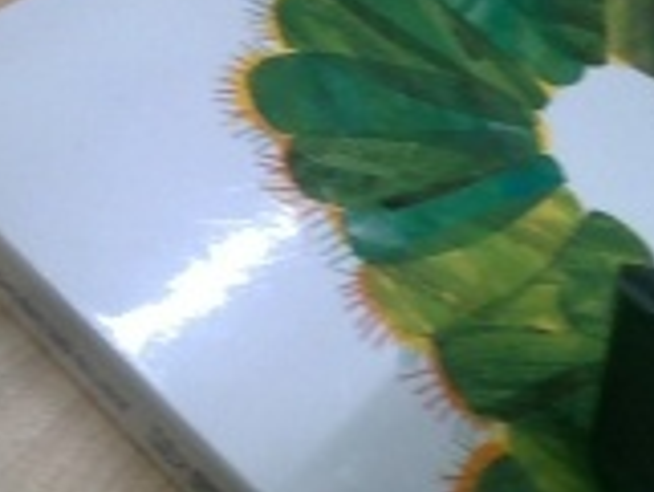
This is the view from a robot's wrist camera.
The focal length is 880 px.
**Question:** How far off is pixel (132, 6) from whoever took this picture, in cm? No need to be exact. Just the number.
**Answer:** 12

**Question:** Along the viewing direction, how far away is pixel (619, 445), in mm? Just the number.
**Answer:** 93

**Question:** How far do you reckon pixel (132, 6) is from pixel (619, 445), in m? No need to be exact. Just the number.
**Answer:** 0.08

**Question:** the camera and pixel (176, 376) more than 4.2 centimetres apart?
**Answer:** yes

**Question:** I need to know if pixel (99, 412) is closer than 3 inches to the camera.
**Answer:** no

